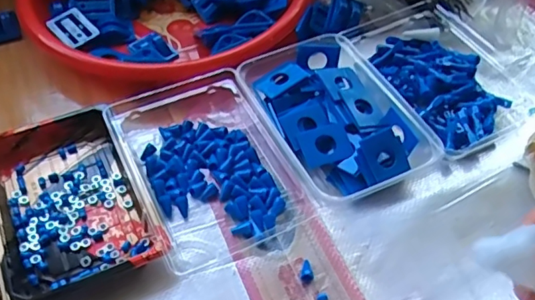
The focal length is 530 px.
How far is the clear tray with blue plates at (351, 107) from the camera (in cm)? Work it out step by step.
Edge pixels: (283, 47), (388, 187)
True size ≈ 14.8 cm
Size in pixels = sqrt((388 - 283)^2 + (187 - 47)^2) = 175 px
Depth = focal length * true size / size in pixels = 530 * 14.8 / 175 = 44.8 cm
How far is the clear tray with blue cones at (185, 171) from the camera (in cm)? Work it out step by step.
Edge pixels: (198, 78), (272, 260)
True size ≈ 15.9 cm
Size in pixels = sqrt((272 - 198)^2 + (260 - 78)^2) = 196 px
Depth = focal length * true size / size in pixels = 530 * 15.9 / 196 = 43.0 cm
